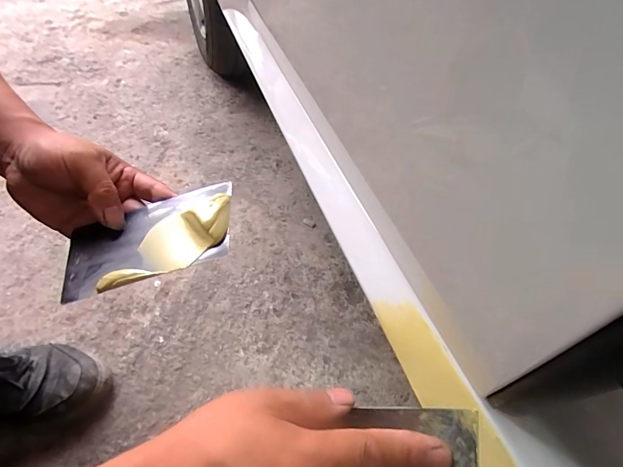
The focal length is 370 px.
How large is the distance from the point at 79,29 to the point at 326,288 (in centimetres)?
130.4

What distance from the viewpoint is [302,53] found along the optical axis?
0.657 m

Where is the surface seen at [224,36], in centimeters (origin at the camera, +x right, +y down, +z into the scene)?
(-18.8, -42.1, 78.8)

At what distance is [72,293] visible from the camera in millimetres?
273

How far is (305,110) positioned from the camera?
36.9 centimetres

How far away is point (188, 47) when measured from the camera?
45.10 inches

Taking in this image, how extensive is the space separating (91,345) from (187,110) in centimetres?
61.2

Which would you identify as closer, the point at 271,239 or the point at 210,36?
the point at 271,239

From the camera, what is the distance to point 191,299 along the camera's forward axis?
55.9 centimetres

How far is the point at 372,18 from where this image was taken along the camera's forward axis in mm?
530

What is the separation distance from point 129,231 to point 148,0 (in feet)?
4.985

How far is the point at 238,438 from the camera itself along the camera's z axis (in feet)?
0.599

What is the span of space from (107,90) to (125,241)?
2.861 feet

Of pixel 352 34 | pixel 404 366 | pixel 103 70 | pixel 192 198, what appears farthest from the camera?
pixel 103 70

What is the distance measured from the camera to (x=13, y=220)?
0.657 m

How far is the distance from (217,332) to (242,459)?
14.34 inches

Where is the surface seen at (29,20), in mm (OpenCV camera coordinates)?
(-987, -747, 1288)

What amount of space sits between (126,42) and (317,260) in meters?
1.052

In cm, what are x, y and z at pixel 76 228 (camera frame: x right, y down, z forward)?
(-19.9, -0.4, 31.1)

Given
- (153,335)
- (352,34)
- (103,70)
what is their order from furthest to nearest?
(103,70) > (352,34) > (153,335)

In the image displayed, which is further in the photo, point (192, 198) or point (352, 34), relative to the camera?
point (352, 34)

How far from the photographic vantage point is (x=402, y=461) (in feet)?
0.630

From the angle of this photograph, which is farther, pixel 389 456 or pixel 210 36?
pixel 210 36
